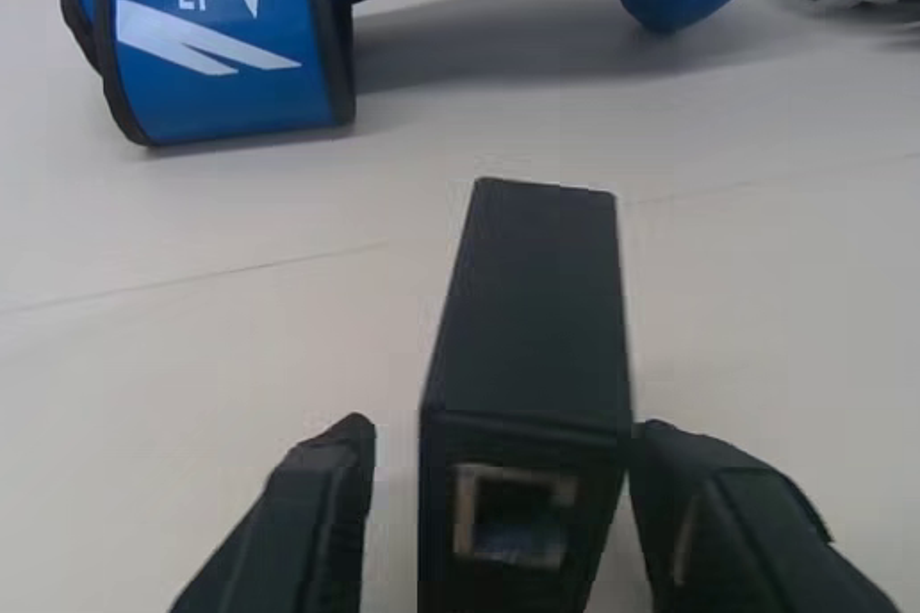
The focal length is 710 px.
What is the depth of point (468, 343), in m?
0.084
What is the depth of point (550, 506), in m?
0.074
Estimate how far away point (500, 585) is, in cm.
8.2
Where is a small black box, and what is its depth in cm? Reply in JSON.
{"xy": [528, 366], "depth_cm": 8.0}
